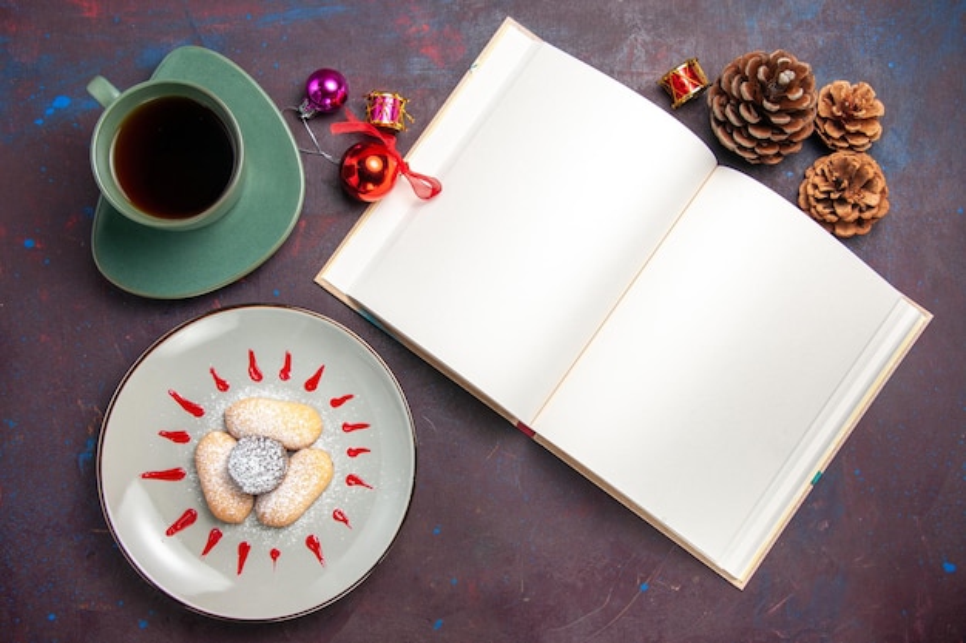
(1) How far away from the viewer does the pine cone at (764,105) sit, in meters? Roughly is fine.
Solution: approximately 0.76 m
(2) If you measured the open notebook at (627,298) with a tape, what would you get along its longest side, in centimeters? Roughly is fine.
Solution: approximately 33 cm
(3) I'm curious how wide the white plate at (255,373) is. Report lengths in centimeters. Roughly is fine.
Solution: approximately 21 cm
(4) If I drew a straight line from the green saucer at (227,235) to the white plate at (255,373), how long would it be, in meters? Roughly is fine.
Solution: approximately 0.09 m
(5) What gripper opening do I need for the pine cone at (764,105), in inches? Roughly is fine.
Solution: approximately 3 in
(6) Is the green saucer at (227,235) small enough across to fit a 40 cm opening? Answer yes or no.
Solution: yes
